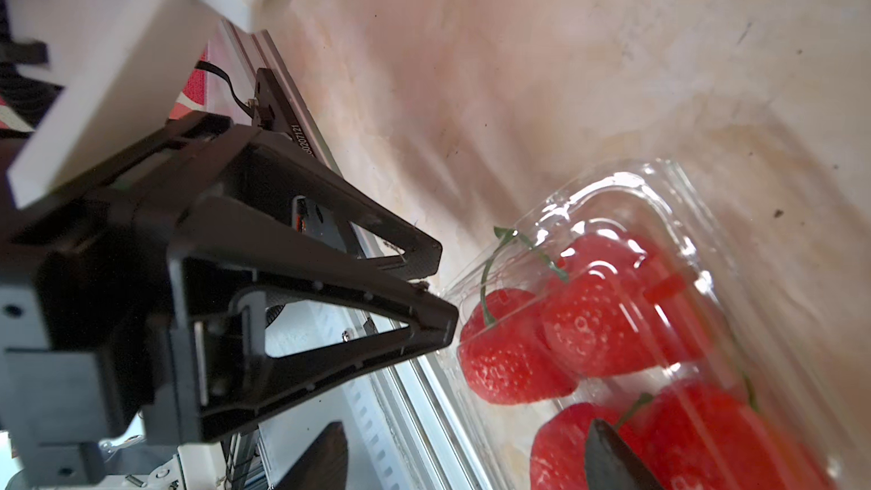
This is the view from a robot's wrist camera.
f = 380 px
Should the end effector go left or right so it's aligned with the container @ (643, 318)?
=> right
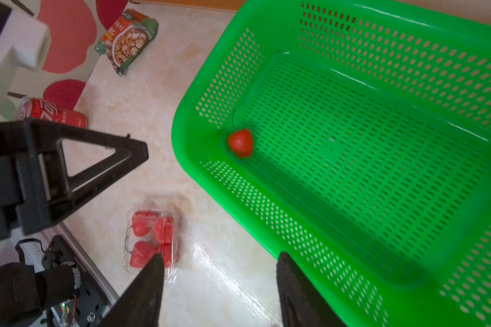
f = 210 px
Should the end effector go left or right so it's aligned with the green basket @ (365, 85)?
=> right
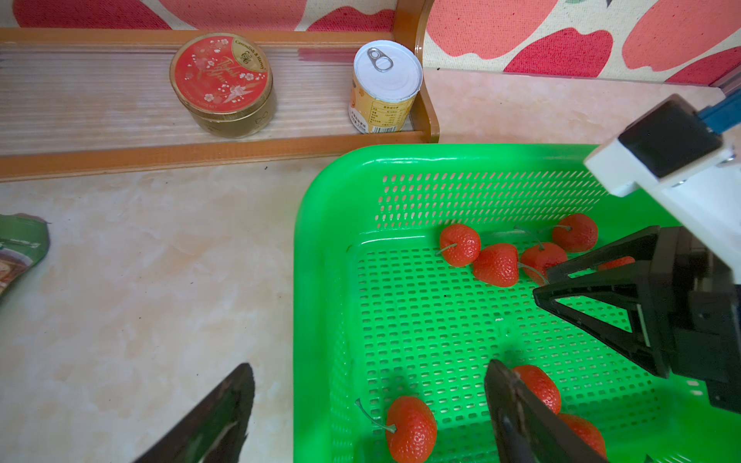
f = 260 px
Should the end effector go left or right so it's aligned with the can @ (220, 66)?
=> left
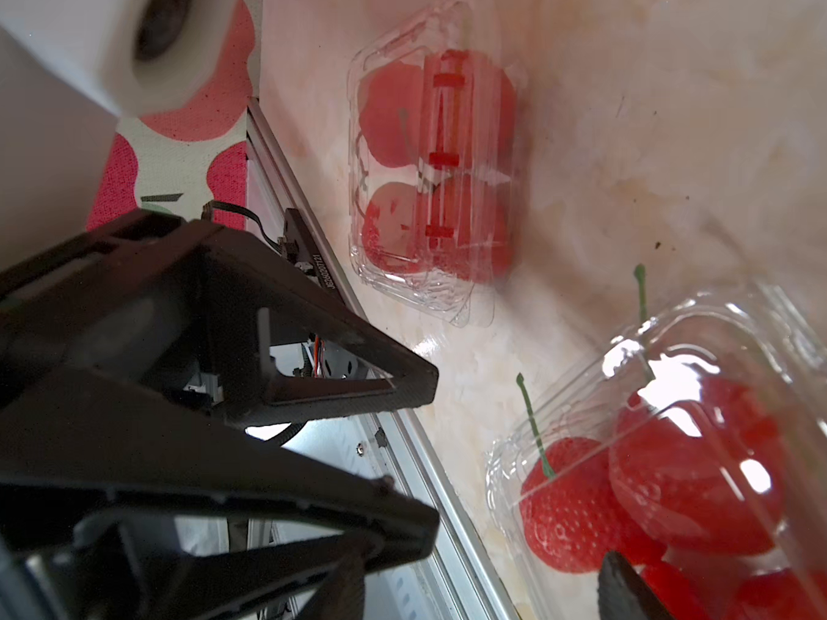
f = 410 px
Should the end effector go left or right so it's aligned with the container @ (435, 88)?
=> left
